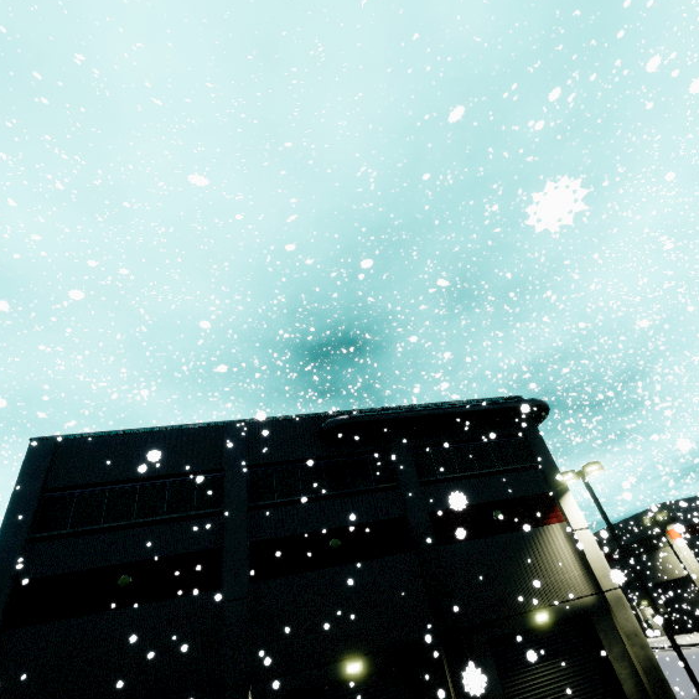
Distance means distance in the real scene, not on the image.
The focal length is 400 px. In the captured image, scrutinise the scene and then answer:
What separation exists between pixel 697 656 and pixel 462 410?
30.2 m

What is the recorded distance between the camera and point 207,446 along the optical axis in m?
19.2

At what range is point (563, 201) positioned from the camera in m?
0.97

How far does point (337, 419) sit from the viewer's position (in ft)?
64.8

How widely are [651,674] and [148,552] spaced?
67.7 feet

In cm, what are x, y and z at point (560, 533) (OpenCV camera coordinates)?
(1026, 889, 1922)

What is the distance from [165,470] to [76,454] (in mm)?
3869

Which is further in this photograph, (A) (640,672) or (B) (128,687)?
(A) (640,672)

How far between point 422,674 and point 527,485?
9786 millimetres

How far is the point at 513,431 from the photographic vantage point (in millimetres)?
22376

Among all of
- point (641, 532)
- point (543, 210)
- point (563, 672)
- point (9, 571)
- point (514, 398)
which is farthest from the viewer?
point (641, 532)

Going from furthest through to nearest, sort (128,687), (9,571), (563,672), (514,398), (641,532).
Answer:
(641,532) → (514,398) → (563,672) → (9,571) → (128,687)

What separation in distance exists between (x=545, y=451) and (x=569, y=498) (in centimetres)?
253

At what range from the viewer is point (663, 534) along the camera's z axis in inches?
1588

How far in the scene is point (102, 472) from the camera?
1780cm

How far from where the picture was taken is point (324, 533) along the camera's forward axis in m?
17.6

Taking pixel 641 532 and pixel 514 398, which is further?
pixel 641 532

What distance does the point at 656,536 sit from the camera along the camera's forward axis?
142 feet

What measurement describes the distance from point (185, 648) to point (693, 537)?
167 ft

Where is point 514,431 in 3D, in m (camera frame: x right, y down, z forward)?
(9.44, 4.67, 22.39)

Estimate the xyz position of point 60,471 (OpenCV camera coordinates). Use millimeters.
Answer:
(-12215, 5151, 17574)

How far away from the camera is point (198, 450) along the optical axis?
19.0 m

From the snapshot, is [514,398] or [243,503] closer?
[243,503]
